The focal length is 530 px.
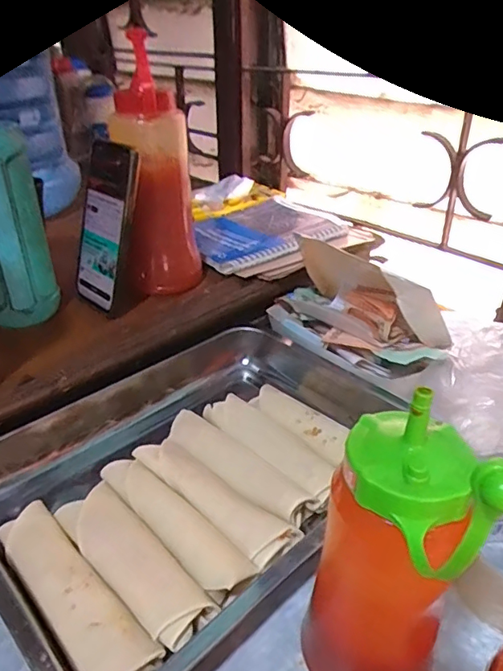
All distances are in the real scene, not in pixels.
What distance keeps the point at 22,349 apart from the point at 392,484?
0.376 m

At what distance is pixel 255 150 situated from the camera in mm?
894

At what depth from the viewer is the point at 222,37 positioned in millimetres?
792

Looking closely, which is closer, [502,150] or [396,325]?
[396,325]

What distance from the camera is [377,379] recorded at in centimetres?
51.8

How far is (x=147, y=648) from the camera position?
313 millimetres

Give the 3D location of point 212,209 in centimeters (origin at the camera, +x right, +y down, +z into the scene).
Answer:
(-5.6, -18.2, 76.0)

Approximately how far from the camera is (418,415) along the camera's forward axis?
23.1cm

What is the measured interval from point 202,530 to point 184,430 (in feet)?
0.358

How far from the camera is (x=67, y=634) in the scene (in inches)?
12.53

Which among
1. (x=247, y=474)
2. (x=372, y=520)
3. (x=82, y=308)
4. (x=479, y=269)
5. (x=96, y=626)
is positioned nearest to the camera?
(x=372, y=520)

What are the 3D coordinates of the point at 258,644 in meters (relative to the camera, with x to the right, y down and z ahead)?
(0.004, 0.200, 0.340)

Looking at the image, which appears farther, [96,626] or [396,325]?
[396,325]

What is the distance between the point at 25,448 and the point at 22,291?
0.145 metres

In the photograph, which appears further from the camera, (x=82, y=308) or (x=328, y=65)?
(x=328, y=65)

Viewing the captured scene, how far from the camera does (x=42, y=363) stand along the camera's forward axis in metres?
0.472

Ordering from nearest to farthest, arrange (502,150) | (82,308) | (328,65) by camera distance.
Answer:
1. (82,308)
2. (502,150)
3. (328,65)

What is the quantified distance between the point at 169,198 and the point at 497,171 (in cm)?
40.5

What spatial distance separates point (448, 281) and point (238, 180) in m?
0.393

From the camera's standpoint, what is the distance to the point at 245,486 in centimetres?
41.1

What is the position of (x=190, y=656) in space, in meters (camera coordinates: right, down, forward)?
(-0.033, 0.177, 0.290)

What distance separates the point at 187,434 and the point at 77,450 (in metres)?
0.105

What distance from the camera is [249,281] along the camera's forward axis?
0.598 metres
